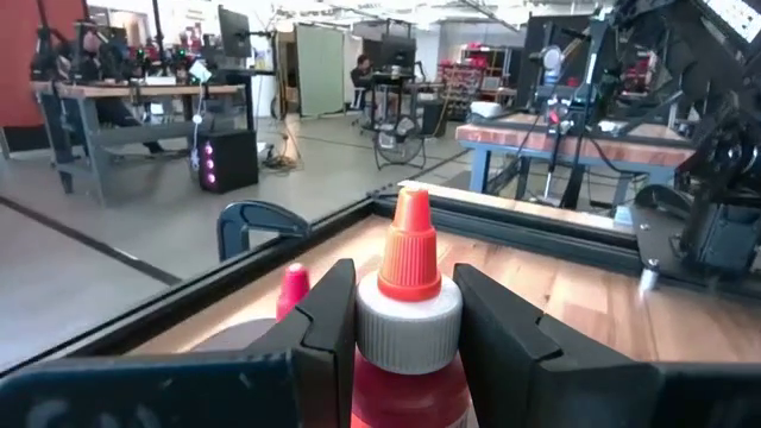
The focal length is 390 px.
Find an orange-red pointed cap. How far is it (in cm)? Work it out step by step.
Location: (410, 255)
Endpoints: (409, 188), (409, 301)
Size in the image = 301 - 188 = 113 px
Physical size ~ 2.6 cm
Distance = focal length * physical size / size in the image = 390 * 2.6 / 113 = 9.0 cm
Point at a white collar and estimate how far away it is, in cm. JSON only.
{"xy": [409, 326], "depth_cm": 8.5}
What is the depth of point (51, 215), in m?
2.55
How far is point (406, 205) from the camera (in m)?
0.09
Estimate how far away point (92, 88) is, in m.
2.45
